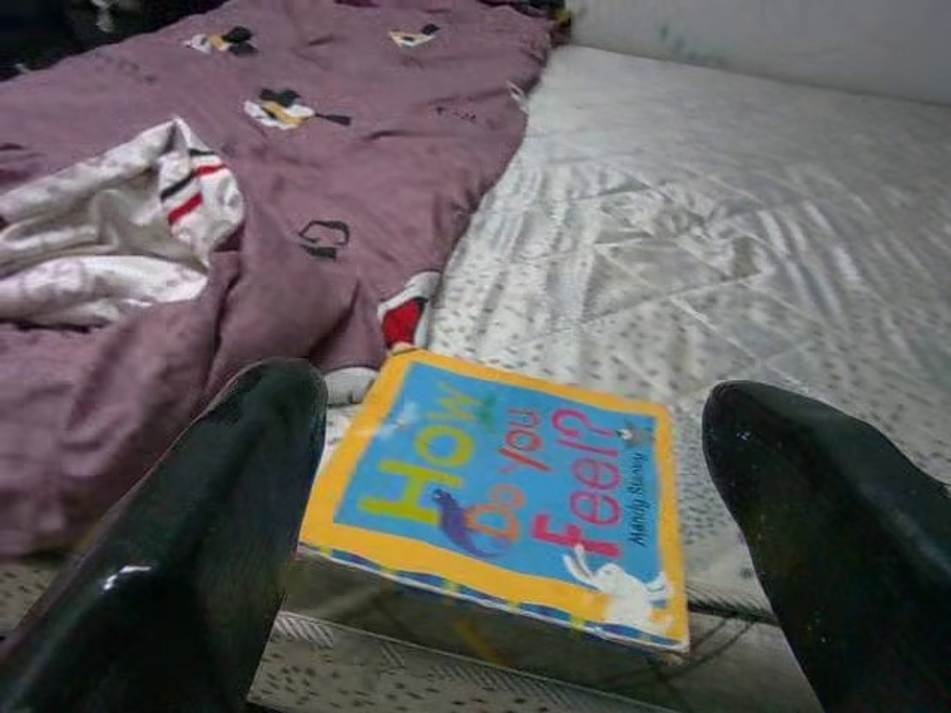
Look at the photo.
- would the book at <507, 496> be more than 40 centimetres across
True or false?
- false
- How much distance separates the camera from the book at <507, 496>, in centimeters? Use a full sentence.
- The image puts the book at <507, 496> at a depth of 32 centimetres.
